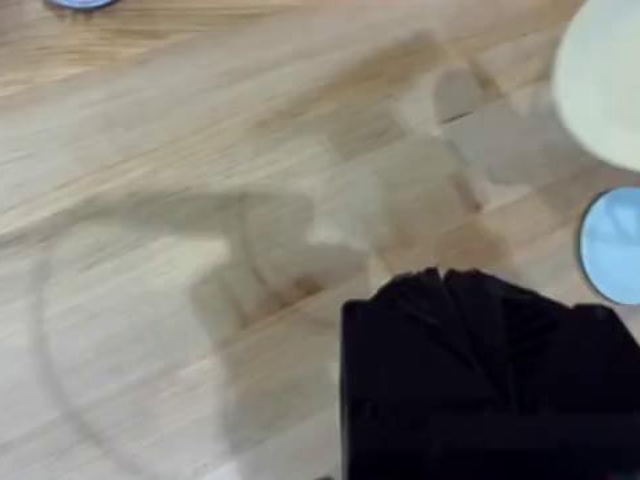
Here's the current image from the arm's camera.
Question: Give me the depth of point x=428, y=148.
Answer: 431 millimetres

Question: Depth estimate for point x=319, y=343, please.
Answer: 403 millimetres

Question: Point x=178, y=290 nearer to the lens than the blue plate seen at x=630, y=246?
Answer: Yes

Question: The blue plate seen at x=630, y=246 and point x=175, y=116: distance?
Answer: 437 millimetres

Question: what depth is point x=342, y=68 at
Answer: 417 millimetres

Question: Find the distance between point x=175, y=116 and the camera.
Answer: 384 millimetres

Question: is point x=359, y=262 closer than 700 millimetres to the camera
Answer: Yes

